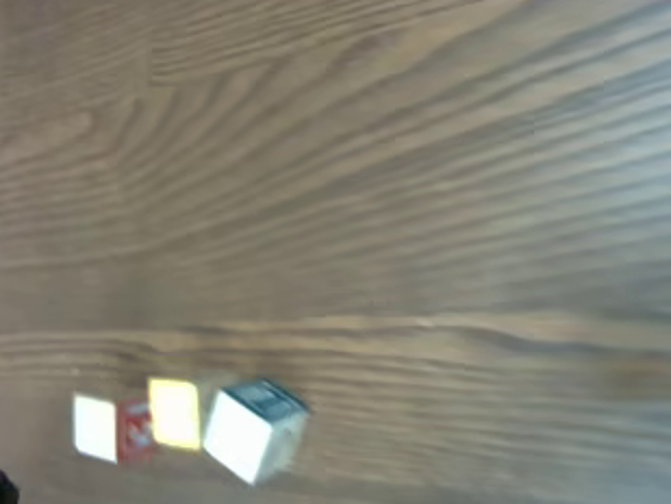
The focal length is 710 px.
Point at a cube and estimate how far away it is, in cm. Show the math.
Location: (257, 420)
Edge pixels: (215, 398), (291, 455)
Size in the image = √((291 − 215)² + (455 − 398)²) = 95 px
Actual size ≈ 4.4 cm
Depth = focal length × actual size ÷ size in the image = 710 × 4.4 ÷ 95 = 32.9 cm
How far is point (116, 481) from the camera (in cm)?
39.3
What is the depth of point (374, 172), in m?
0.30
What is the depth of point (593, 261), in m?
0.26
